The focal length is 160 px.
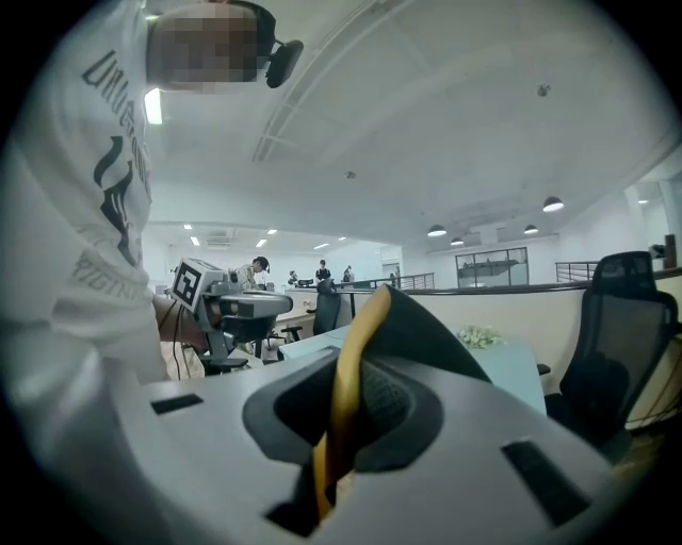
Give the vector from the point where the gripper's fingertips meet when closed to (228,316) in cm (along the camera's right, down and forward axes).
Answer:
(-17.6, 2.0, 10.1)

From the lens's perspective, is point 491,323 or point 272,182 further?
point 272,182

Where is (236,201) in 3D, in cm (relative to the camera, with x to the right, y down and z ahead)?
(-186.3, -112.3, 223.2)

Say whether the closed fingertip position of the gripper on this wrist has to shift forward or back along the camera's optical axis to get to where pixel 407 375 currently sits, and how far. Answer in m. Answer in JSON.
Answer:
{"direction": "back", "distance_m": 0.039}

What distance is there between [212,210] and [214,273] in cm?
277.7

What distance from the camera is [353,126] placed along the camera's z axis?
6.919 feet

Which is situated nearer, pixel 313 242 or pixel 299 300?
pixel 299 300

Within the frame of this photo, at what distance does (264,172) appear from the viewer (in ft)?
8.108

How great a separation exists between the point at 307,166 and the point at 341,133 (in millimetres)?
1009

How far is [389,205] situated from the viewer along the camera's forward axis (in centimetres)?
450.7

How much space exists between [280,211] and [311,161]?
47.66 inches

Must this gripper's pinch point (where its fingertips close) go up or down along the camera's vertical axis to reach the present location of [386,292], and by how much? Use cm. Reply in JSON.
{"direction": "up", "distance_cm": 3.7}

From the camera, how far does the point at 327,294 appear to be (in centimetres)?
162.4

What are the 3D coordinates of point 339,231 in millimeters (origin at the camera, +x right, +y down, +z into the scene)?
(-205, -899, 3754)

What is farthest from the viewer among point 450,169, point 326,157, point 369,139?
point 450,169

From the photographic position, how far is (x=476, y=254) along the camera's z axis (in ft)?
19.568

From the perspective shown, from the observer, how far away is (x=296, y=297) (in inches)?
93.34

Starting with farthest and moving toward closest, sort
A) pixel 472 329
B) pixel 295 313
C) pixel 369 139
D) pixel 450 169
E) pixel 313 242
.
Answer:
pixel 313 242 > pixel 450 169 > pixel 369 139 > pixel 295 313 > pixel 472 329

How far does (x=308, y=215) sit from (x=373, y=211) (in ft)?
6.267

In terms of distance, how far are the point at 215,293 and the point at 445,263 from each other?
8.292 metres

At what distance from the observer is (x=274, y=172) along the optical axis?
2578 millimetres

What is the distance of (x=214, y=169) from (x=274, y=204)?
1.215m

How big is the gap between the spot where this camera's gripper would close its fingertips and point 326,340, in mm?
994

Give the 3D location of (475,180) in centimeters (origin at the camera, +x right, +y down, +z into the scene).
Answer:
(341.5, -237.6, 327.6)

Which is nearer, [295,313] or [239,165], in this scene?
[295,313]

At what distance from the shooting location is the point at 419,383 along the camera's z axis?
61mm

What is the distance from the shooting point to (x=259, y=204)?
98.35 inches
